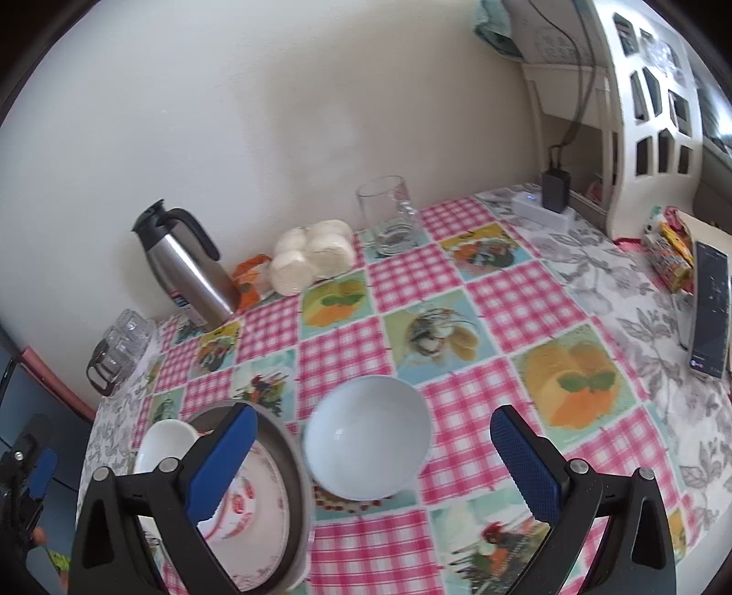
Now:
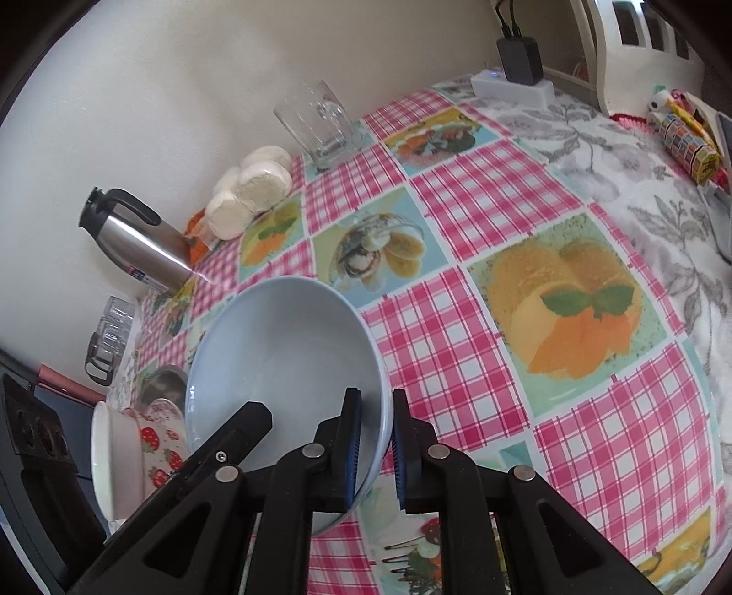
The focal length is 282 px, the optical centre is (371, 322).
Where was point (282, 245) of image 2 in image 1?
[350, 316]
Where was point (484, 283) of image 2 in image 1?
[522, 370]
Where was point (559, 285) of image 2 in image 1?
[569, 372]
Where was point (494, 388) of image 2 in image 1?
hidden
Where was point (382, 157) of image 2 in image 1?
[441, 258]
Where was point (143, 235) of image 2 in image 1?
[194, 264]
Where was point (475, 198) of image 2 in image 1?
[515, 307]
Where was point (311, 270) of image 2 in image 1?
[384, 344]
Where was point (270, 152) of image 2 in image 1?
[340, 226]
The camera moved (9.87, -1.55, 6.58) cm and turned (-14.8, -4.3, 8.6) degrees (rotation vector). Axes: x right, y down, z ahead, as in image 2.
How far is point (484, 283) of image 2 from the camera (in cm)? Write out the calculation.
In image 1: (522, 370)
Lens distortion: too large to triangulate
Estimated depth ~ 18.3 cm
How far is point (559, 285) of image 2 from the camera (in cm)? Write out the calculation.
In image 1: (569, 372)
Lens distortion: too large to triangulate
Estimated depth ~ 15.7 cm
